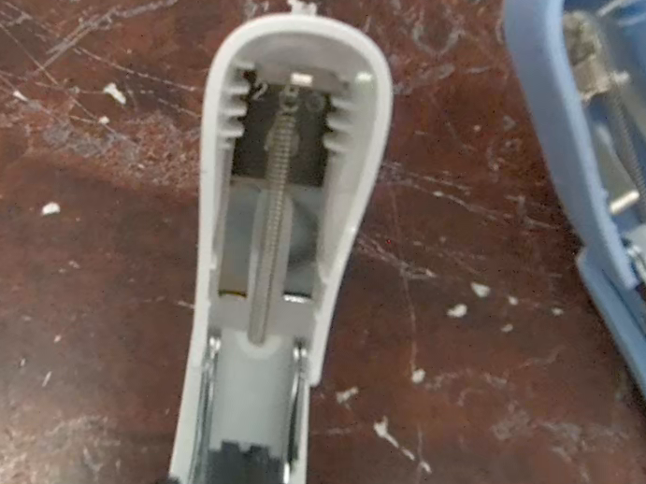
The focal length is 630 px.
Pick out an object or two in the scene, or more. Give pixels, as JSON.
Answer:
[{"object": "white stapler", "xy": [293, 168]}]

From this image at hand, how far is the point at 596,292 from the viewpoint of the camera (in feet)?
0.448

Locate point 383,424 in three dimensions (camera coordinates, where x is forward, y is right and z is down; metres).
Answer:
(0.136, 0.011, 0.033)

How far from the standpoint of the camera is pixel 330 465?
13.5cm

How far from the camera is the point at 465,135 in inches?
5.36

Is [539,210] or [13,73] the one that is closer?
[13,73]

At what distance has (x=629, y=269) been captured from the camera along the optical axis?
4.90 inches

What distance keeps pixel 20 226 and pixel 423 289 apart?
0.083 meters

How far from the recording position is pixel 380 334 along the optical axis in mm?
135

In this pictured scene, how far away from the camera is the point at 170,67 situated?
12.5 centimetres

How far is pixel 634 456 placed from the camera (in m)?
0.145

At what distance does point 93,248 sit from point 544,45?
88 millimetres

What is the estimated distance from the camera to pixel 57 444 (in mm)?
125

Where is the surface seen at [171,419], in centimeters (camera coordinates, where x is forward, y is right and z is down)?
(12.9, -3.1, 3.3)

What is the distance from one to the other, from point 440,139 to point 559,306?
39mm
